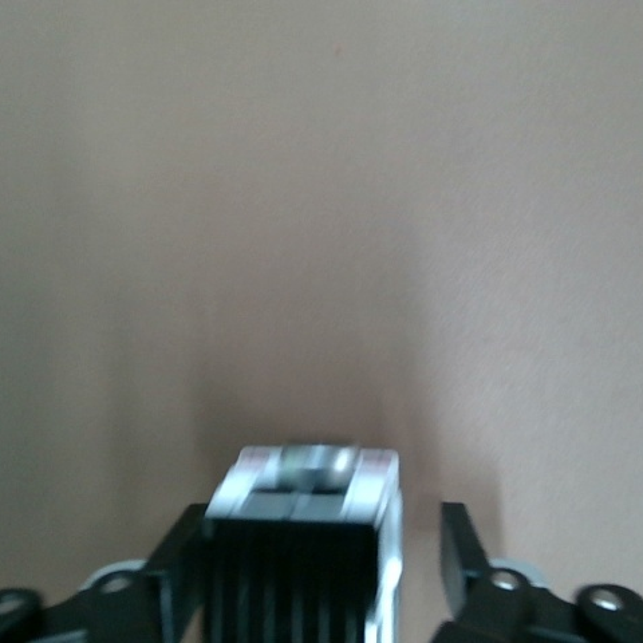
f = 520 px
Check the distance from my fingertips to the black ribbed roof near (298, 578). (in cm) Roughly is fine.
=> 4 cm
